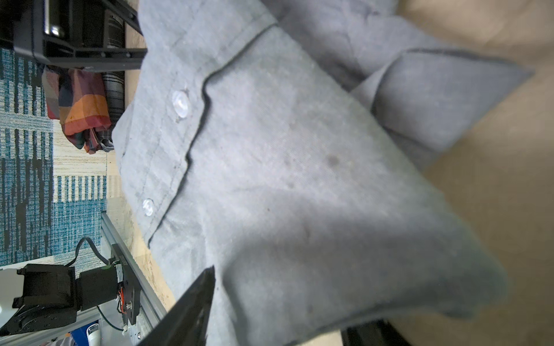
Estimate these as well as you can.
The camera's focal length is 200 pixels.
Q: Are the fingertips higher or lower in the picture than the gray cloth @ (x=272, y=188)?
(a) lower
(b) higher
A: (a)
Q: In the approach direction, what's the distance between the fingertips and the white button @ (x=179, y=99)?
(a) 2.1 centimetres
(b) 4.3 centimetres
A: (b)
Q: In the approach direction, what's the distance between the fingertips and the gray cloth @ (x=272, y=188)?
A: 0.9 centimetres
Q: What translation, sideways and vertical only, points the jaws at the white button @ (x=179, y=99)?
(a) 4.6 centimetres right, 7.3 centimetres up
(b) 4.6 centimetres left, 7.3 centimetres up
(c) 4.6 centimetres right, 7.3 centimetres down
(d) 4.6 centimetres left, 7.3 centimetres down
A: (b)
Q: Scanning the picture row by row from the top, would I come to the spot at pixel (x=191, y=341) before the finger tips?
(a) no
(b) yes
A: (a)
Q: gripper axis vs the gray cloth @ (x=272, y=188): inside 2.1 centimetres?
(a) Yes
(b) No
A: (b)
